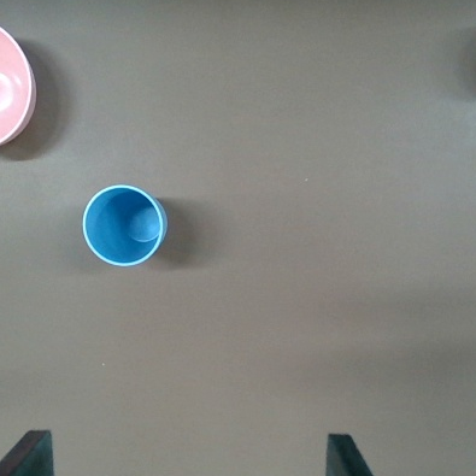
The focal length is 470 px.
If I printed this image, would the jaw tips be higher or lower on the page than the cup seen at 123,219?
In the image, the jaw tips appear lower than the cup seen at 123,219.
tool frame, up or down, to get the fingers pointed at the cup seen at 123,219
To aim directly at the cup seen at 123,219, the end effector must shift, in its own frame, up.
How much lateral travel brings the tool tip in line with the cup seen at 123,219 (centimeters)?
The sideways correction needed to align the end effector with the cup seen at 123,219 is 10.5 cm left.
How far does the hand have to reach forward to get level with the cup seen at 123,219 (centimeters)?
The remaining forward travel before the fingers are even with the cup seen at 123,219 is 39.8 cm.
